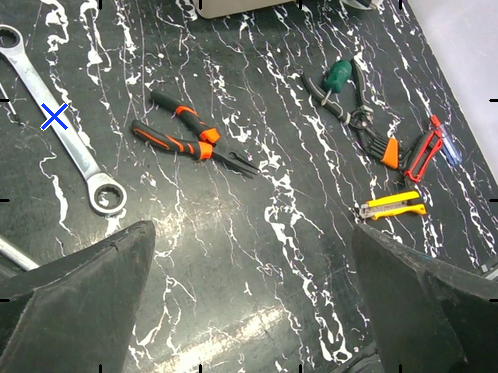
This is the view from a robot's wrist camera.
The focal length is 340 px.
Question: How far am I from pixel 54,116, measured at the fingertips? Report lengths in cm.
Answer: 30.3 cm

